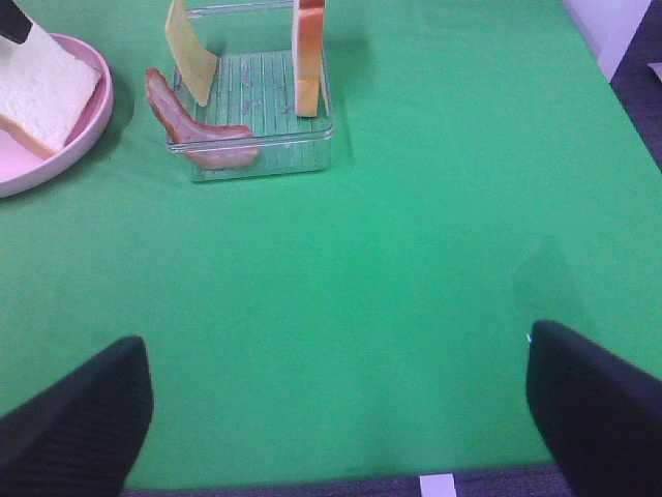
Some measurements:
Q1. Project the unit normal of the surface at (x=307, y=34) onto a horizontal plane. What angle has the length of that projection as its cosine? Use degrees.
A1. 3

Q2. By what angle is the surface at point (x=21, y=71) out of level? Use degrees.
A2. 88

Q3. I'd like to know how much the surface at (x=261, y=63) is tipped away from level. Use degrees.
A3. 0

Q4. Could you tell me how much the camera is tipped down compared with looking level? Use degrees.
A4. 57

